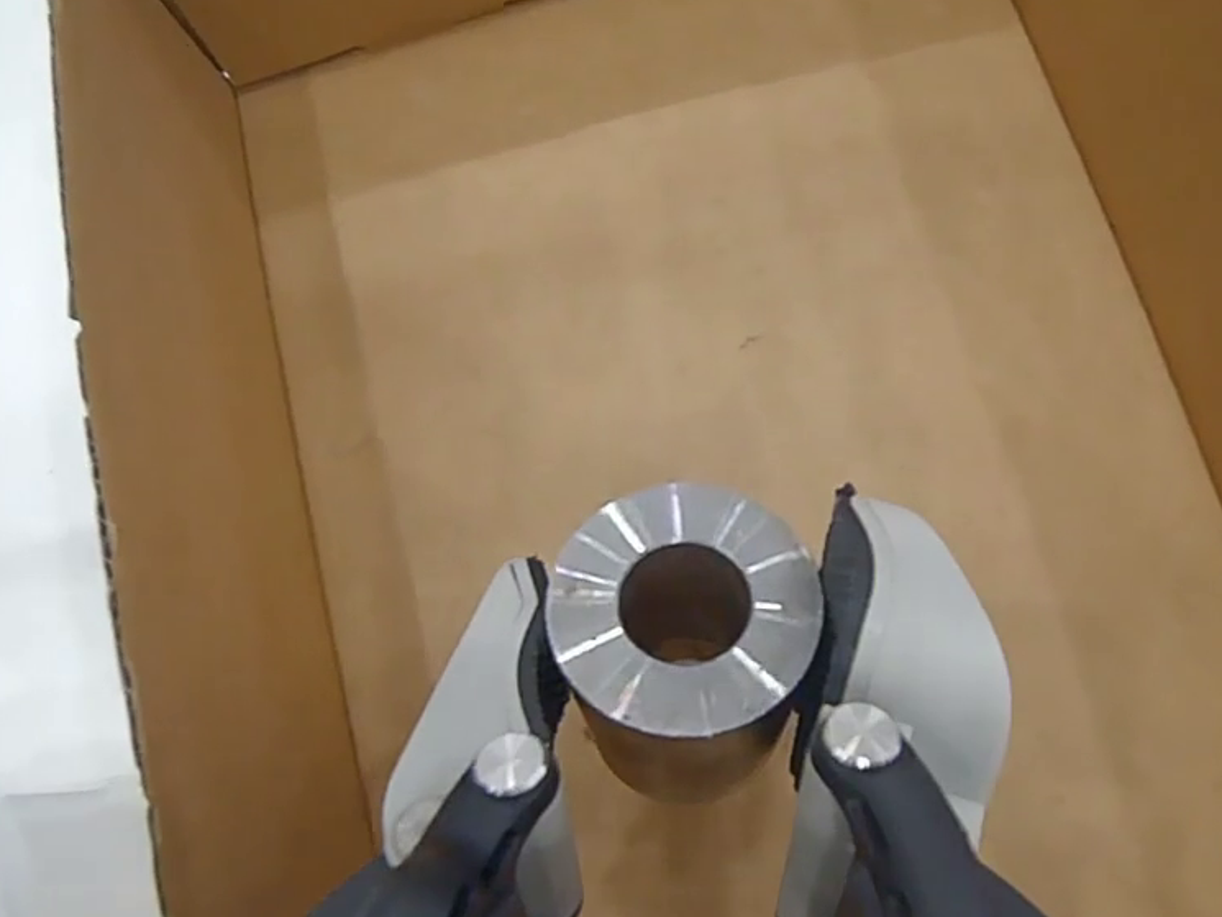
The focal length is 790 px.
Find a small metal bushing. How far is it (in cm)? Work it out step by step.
Pixel: (678, 694)
Edges: (573, 691), (817, 578)
Apparent span = √((817 - 573)² + (691 - 578)²) = 269 px
Physical span ≈ 3.7 cm
Depth = focal length · physical span / apparent span = 790 · 3.7 / 269 = 10.9 cm
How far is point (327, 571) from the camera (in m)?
0.17
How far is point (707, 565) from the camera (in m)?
0.12
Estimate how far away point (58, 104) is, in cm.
12.7
